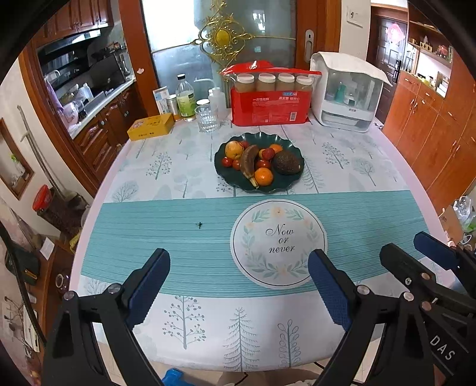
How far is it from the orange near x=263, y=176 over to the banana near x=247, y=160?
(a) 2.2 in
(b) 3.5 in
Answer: (a)
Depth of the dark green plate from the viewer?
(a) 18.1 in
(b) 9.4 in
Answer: (a)
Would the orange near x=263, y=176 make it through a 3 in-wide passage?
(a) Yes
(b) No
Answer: (a)
